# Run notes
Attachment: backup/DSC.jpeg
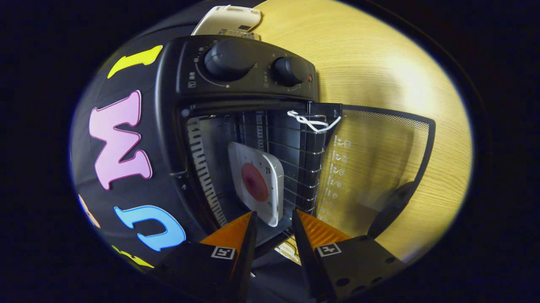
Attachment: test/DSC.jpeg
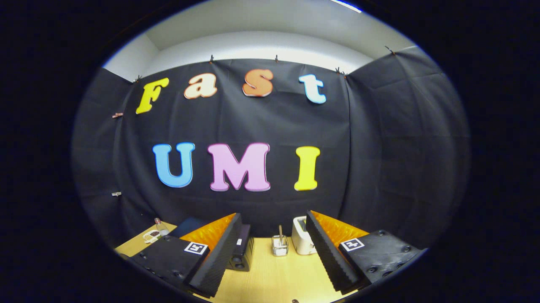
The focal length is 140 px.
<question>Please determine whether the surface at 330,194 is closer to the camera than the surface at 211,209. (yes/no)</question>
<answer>no</answer>
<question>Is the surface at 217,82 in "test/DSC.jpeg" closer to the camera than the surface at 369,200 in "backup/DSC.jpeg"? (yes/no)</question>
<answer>no</answer>
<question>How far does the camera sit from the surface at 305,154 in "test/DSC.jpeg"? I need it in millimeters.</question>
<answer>741</answer>
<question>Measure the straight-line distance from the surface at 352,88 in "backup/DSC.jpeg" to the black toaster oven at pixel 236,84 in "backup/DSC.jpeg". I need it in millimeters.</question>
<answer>155</answer>
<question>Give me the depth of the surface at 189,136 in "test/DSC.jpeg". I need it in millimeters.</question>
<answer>632</answer>
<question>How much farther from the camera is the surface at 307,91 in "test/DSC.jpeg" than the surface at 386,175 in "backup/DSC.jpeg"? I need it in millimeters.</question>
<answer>605</answer>
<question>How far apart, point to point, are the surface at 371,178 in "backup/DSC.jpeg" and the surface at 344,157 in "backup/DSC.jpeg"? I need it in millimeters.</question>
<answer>56</answer>
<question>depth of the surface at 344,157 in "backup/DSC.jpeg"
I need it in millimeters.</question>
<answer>176</answer>
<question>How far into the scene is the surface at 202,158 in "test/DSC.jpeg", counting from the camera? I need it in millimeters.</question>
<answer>649</answer>
